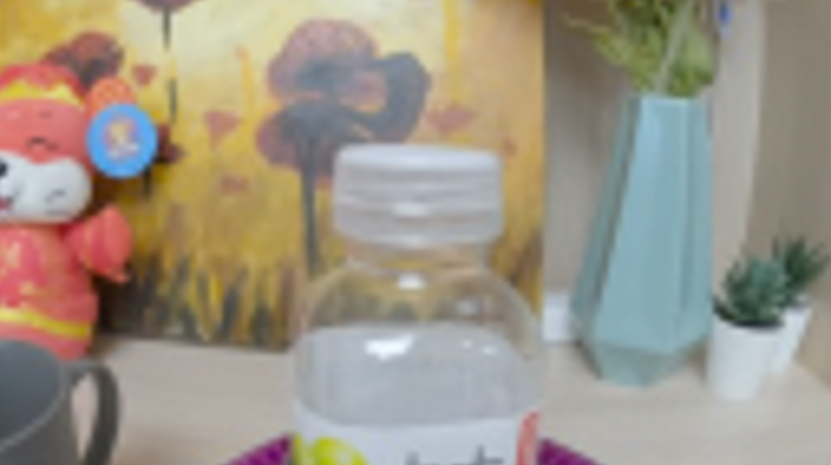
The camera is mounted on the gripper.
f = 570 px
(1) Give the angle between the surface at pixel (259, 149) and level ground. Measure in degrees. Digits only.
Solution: 78
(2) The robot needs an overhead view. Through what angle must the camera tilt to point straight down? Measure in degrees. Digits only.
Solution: 75
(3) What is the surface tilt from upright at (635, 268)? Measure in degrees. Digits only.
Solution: 7
